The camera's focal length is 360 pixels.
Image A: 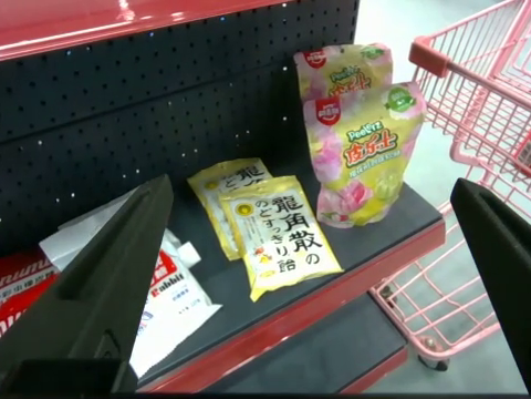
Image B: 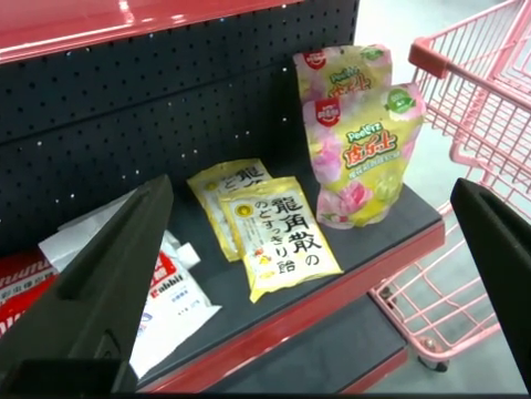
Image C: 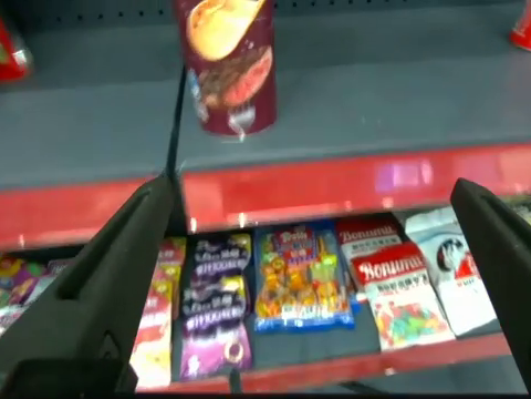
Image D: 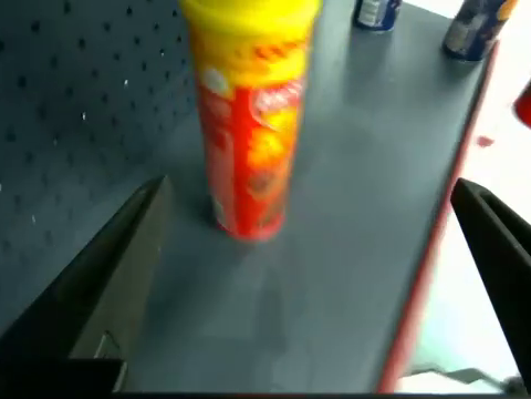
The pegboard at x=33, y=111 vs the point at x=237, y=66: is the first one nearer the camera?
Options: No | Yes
No
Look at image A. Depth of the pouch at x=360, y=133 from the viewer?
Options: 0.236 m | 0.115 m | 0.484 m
0.484 m
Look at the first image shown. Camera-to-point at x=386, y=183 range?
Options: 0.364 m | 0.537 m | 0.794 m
0.537 m
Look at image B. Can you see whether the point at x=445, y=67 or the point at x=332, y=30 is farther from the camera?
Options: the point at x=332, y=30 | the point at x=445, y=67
the point at x=332, y=30
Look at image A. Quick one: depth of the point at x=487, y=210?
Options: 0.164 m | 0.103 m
0.103 m
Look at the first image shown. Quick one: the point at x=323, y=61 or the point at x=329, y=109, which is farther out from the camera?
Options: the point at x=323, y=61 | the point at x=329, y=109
the point at x=323, y=61
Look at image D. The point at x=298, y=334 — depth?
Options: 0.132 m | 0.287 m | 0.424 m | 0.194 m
0.287 m
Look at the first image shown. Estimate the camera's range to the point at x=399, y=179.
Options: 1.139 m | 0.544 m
0.544 m
